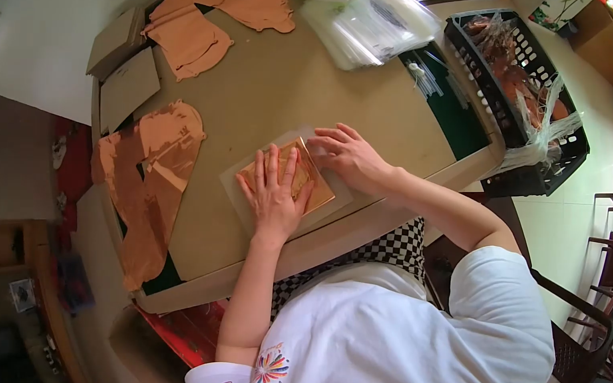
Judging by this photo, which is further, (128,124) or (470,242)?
(128,124)

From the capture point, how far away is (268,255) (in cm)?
37.0

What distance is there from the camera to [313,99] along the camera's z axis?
42.9cm

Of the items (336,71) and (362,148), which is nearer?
(362,148)

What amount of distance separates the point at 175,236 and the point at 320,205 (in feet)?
0.973

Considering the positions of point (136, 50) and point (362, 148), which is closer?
point (362, 148)

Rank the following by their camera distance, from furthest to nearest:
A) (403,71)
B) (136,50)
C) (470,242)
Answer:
(136,50)
(403,71)
(470,242)

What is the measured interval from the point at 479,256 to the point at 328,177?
27.0 centimetres

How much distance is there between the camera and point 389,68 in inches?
16.51

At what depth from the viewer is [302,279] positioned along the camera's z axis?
0.597 metres

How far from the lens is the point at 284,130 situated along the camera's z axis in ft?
1.417

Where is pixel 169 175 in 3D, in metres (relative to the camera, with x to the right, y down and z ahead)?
(-0.282, -0.033, 0.448)

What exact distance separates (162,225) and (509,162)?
0.765 metres

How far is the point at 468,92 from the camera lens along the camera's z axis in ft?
1.328

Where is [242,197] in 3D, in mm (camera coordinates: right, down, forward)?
(-115, 11, 429)

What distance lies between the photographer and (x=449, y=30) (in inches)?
16.10

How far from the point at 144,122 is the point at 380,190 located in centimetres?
52.1

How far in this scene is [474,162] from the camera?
39.1 centimetres

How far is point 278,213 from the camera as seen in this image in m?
0.390

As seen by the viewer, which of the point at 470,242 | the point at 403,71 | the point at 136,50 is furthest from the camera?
the point at 136,50

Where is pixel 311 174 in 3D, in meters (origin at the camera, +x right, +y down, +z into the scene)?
(0.009, -0.030, 0.420)

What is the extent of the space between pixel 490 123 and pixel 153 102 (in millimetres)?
745

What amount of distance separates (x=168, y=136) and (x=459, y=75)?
0.637 m
